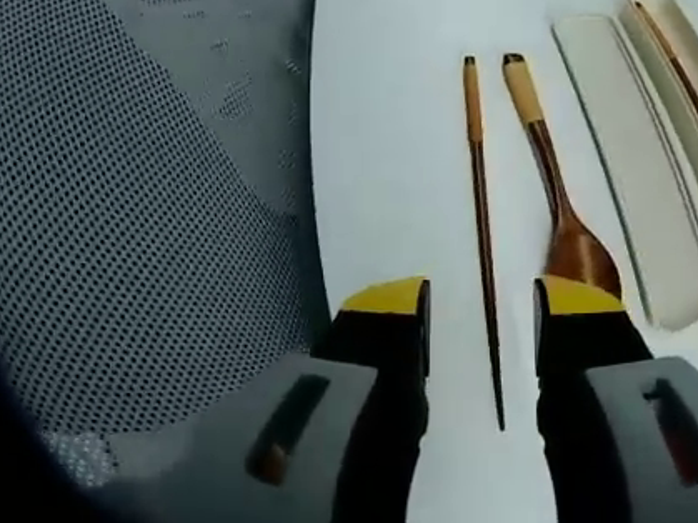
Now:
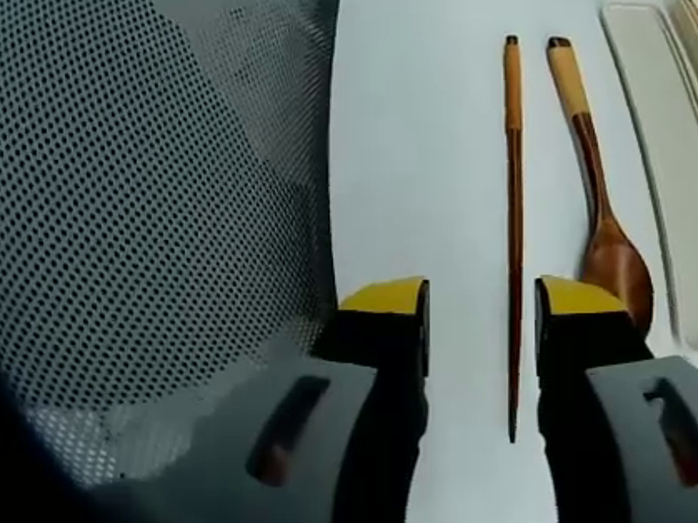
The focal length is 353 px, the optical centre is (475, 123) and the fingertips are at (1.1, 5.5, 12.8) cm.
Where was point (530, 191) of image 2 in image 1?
[494, 197]
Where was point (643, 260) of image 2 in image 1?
[607, 250]
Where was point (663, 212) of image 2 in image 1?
[624, 204]
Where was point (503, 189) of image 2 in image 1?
[470, 197]
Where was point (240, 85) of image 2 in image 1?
[223, 115]
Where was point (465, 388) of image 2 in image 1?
[453, 386]
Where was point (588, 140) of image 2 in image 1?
[545, 145]
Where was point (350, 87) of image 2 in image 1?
[328, 111]
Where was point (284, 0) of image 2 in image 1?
[259, 34]
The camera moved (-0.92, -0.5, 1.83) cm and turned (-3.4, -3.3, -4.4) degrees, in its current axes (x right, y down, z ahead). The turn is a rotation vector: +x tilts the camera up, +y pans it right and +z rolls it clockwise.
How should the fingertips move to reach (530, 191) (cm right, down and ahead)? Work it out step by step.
Same point in image 1: (494, 197)
Lens distortion: small
Corrected for the turn = (494, 197) rotated by (3.4, 3.3, 4.4) degrees = (509, 178)
Shift in x = 509 - 530 = -21 px
Pixels from centre = 509 - 475 = 34 px
Depth = (focal length * move right - pixels from centre * move ahead) / shift = (353 * (-0.92) - 34 * 1.83) / (-21) = (-324.76 - 62.22) / (-21) = -386.98 / (-21) = 18.4 cm
Right of the camera = (x - centre x) * depth / focal length = (530 - 475) * 18.4 / 353 = 2.9 cm
Down from the camera = (y - centre y) * depth / focal length = (191 - 123) * 18.4 / 353 = 3.5 cm
Offset = (right, down, depth) - fingertips = (2.9, 3.5, 18.4) - (1.1, 5.5, 12.8) = (1.8, -2.0, 5.6) cm
Between the fingers? no
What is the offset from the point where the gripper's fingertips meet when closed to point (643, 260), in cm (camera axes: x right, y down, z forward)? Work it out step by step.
Same point in image 1: (607, 250)
Lens distortion: too large to triangulate
Depth by eye ≈ 16.0 cm
Right of the camera ≈ 8.8 cm
Down from the camera ≈ 7.2 cm
Offset = (right, down, depth) - fingertips = (8.8, 7.2, 16.0) - (1.1, 5.5, 12.8) = (7.7, 1.7, 3.2) cm
Between the fingers? no
